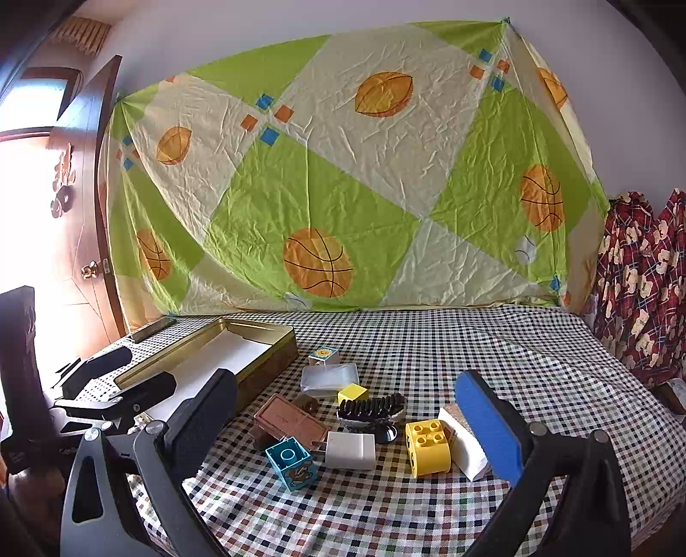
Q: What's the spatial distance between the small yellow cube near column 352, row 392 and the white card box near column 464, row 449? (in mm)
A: 150
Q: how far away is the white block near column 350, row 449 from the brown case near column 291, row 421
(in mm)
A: 70
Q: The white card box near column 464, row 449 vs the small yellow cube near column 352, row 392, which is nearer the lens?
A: white card box
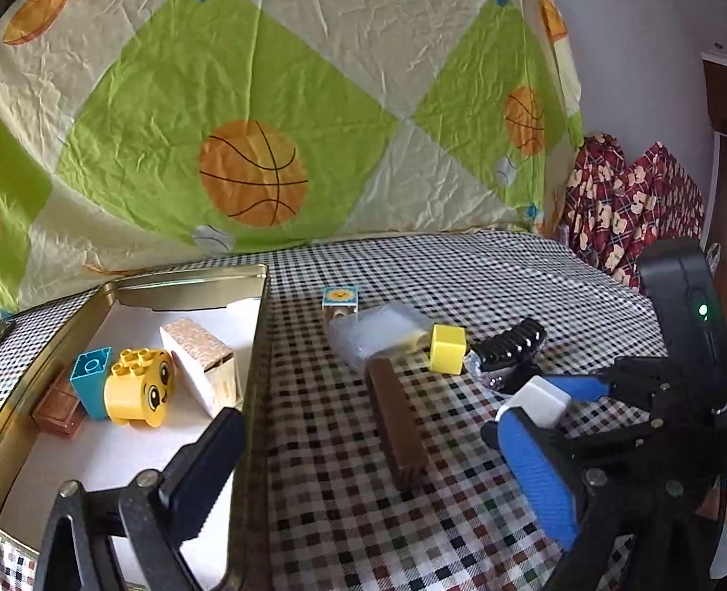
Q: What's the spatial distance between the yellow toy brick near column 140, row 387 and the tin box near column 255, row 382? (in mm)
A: 76
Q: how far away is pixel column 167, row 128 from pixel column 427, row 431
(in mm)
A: 453
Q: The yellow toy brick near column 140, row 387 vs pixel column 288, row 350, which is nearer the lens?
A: yellow toy brick near column 140, row 387
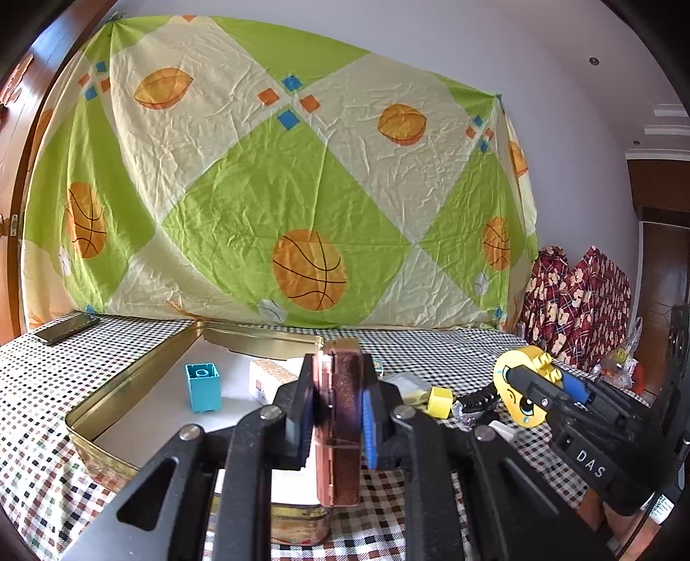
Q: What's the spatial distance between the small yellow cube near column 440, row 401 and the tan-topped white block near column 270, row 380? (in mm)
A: 192
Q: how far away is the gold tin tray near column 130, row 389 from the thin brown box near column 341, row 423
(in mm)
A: 228
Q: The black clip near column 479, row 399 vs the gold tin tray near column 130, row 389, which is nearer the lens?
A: gold tin tray
